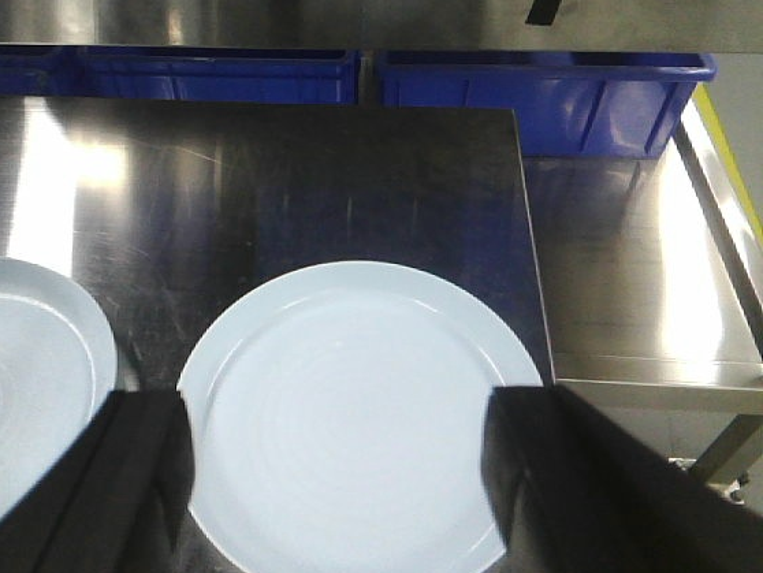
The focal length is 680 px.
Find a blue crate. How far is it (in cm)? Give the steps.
Position in the image: (579, 103)
Endpoints: (383, 102), (683, 105)
Size in the image = √((683 − 383)² + (105 − 102)²) = 300 px
True size ≈ 45.1 cm
Depth = focal length × true size ÷ size in the image = 680 × 45.1 ÷ 300 = 102.2 cm
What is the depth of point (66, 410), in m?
0.355
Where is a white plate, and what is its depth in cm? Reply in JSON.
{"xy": [335, 389], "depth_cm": 35.6}
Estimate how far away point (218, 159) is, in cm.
48.4
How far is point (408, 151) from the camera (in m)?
0.485
